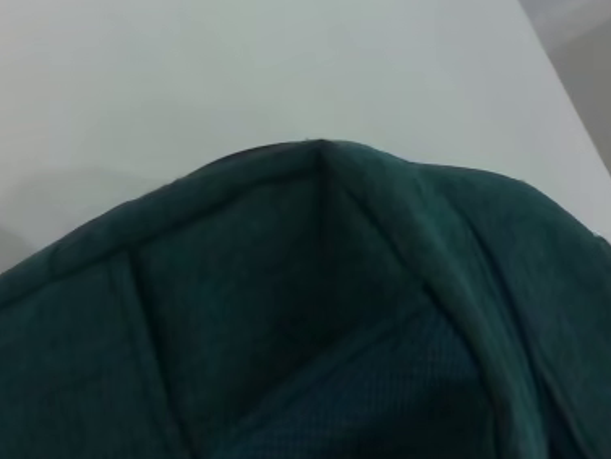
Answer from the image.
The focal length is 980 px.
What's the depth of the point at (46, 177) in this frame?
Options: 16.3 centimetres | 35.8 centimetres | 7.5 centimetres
35.8 centimetres
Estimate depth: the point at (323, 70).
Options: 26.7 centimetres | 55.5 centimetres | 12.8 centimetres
55.5 centimetres
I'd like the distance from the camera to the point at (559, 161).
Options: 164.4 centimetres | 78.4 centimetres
78.4 centimetres
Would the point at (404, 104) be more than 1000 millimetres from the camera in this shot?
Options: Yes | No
No
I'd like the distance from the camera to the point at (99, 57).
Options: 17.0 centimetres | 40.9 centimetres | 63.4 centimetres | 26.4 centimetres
40.9 centimetres
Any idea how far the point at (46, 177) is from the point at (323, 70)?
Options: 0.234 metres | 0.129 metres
0.234 metres
